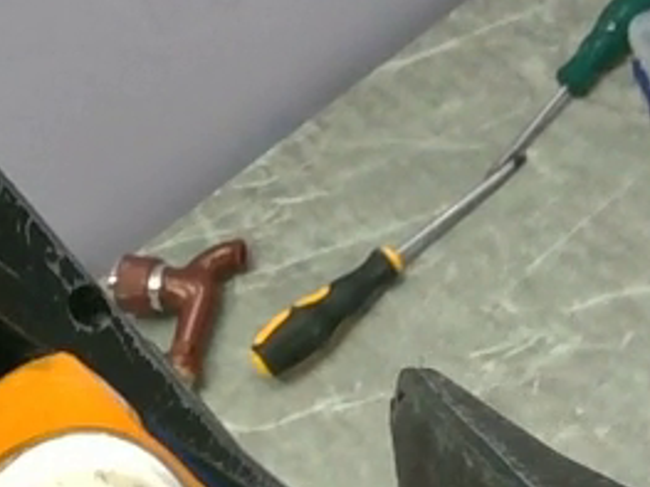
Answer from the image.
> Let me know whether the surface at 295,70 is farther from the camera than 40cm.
Yes.
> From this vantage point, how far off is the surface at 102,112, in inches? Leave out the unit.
26.1
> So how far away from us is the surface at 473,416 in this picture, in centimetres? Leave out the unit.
12.0
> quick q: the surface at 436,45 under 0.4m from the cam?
No.
